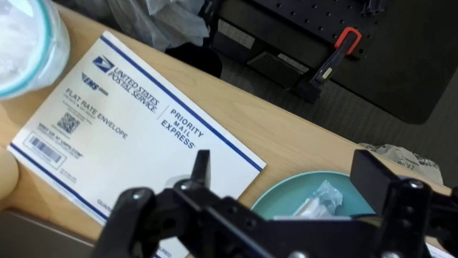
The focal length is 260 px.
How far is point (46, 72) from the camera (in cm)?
33.7
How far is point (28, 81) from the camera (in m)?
0.323
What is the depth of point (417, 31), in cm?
43.4
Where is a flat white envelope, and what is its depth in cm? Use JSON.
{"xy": [142, 139], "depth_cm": 39.5}
